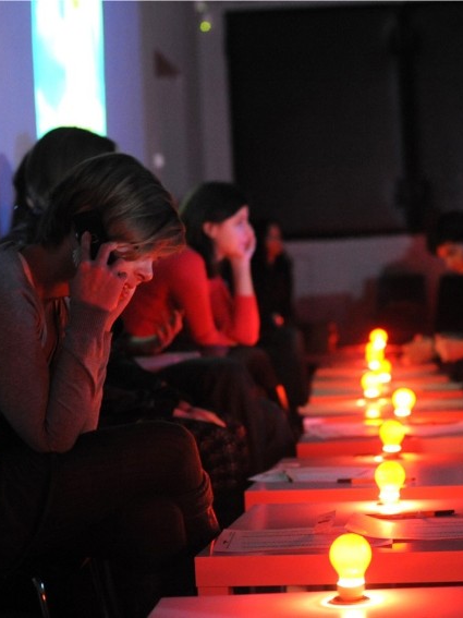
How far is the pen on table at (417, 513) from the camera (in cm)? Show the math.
Edges: (368, 515), (455, 510)
Real span ≈ 16.3 cm
Span in pixels = √((455 - 368)² + (515 - 510)²) = 87 px
Focal length ≈ 1150 px
Depth = focal length × real span / span in pixels = 1150 × 16.3 / 87 = 215.5 cm
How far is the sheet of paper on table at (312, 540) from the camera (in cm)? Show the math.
Edges: (211, 546), (390, 541)
Real span ≈ 30.5 cm
Span in pixels = √((390 - 211)² + (546 - 541)²) = 179 px
Depth = focal length × real span / span in pixels = 1150 × 30.5 / 179 = 195.9 cm
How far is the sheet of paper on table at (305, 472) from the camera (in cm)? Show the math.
Edges: (254, 476), (373, 474)
Real span ≈ 27.2 cm
Span in pixels = √((373 - 254)² + (476 - 474)²) = 119 px
Depth = focal length × real span / span in pixels = 1150 × 27.2 / 119 = 262.9 cm
